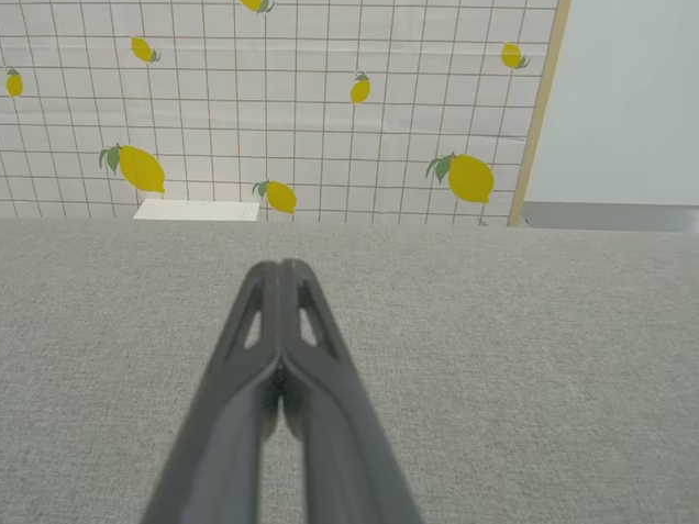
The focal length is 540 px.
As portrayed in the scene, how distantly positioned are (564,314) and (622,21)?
35.32 inches

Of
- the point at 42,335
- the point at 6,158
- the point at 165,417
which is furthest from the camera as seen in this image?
the point at 6,158

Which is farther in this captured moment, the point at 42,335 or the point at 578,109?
the point at 578,109

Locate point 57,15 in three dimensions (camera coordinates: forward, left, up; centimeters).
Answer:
(79.5, 47.4, 40.5)

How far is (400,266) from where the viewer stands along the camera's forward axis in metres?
0.414

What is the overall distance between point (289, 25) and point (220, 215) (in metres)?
0.345

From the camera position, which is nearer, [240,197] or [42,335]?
[42,335]

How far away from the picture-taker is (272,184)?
0.987 m

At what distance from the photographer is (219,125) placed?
91.8 centimetres

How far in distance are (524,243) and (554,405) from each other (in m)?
0.194

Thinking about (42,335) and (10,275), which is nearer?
(42,335)

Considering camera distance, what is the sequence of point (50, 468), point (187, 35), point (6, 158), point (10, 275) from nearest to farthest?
1. point (50, 468)
2. point (10, 275)
3. point (187, 35)
4. point (6, 158)

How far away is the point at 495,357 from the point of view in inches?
12.99

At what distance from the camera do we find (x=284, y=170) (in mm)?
974

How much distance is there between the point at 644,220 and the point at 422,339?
1.119 metres

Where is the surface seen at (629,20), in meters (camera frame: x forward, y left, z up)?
(1.048, -0.506, 0.444)

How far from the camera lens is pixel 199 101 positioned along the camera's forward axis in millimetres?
893

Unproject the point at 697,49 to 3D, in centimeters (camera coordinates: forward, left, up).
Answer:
(108.7, -64.3, 39.8)

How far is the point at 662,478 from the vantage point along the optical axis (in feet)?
0.883

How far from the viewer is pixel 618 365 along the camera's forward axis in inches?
13.18

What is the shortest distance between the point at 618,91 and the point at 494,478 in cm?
106.0

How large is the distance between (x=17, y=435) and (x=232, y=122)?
750 mm

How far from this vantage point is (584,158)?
1.188m
